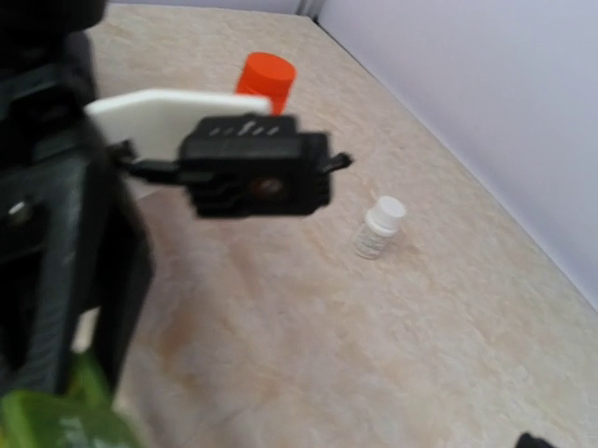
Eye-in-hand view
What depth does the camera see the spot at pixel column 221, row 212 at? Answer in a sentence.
From the viewpoint of this photo, the spot at pixel column 221, row 212 is 17.5 centimetres away.
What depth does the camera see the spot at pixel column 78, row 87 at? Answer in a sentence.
From the viewpoint of this photo, the spot at pixel column 78, row 87 is 15.0 centimetres away.
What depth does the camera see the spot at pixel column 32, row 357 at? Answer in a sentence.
From the viewpoint of this photo, the spot at pixel column 32, row 357 is 11.3 centimetres away.
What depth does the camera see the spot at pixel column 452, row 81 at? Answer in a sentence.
From the viewpoint of this photo, the spot at pixel column 452, row 81 is 70.7 centimetres away.
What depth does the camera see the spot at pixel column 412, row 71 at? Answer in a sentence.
From the viewpoint of this photo, the spot at pixel column 412, row 71 is 76.4 centimetres away.
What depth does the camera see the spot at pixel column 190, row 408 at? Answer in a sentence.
From the viewpoint of this photo, the spot at pixel column 190, row 408 is 30.2 centimetres away.
